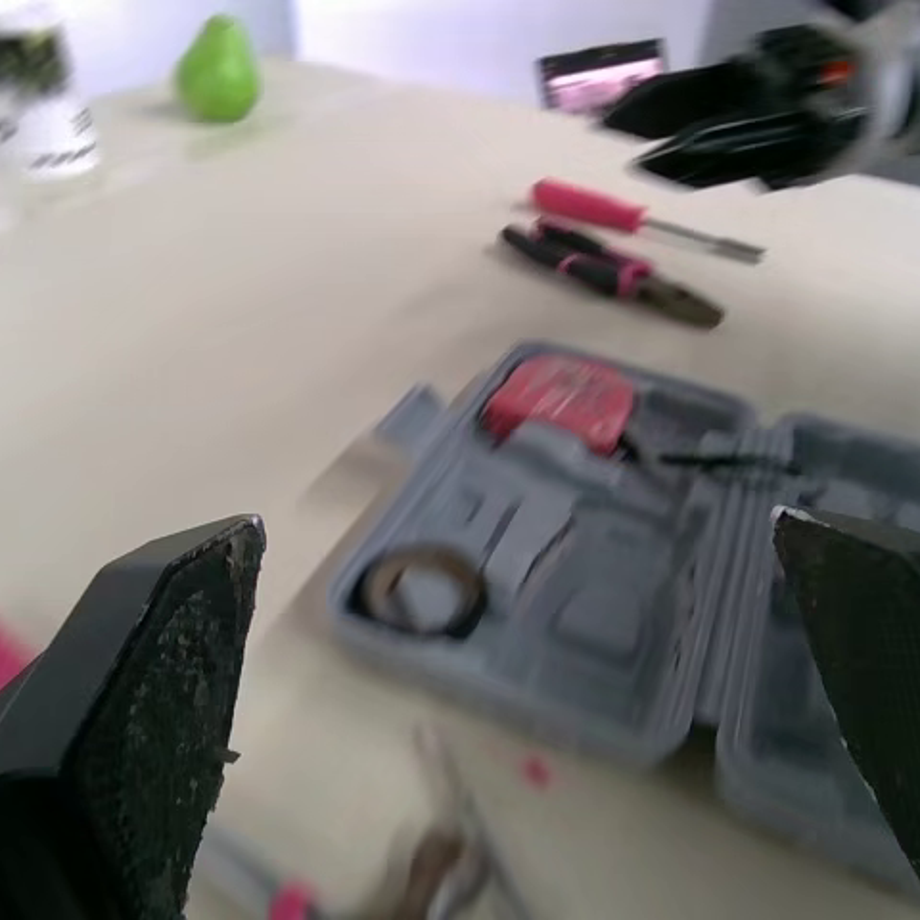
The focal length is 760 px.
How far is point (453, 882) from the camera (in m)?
0.192
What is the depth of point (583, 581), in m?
0.268
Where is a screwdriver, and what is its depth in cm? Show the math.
Pixel: (560, 200)
Endpoints: (531, 190), (759, 259)
Apparent size = √((759 - 531)² + (259 - 190)²) = 238 px
Physical size ≈ 17.5 cm
Distance = focal length × physical size / apparent size = 760 × 17.5 / 238 = 55.9 cm
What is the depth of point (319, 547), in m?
0.291
